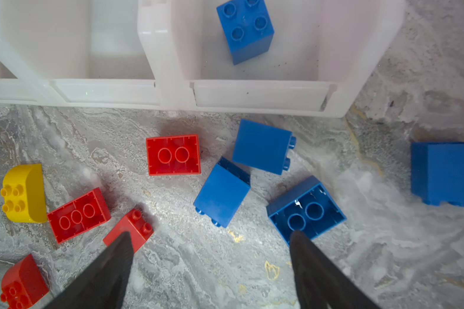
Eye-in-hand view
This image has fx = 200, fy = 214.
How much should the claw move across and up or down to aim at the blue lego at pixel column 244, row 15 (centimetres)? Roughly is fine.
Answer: Right by 3 cm, then up by 9 cm.
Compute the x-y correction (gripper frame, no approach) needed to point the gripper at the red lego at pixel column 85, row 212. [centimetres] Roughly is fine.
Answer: Left by 12 cm, then down by 7 cm.
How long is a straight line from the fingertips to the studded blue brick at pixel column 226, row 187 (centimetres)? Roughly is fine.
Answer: 6 cm.
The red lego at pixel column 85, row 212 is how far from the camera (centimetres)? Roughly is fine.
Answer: 19 cm.
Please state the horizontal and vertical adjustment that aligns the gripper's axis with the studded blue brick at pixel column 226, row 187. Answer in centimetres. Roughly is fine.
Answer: Right by 2 cm, then down by 2 cm.
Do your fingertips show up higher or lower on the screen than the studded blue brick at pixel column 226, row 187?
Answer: Lower.
